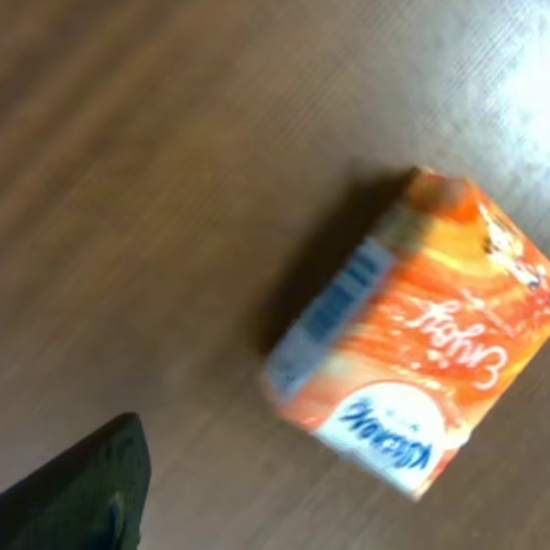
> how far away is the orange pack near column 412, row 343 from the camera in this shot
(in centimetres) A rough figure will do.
14 cm
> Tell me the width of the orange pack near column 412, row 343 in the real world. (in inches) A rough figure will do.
3 in
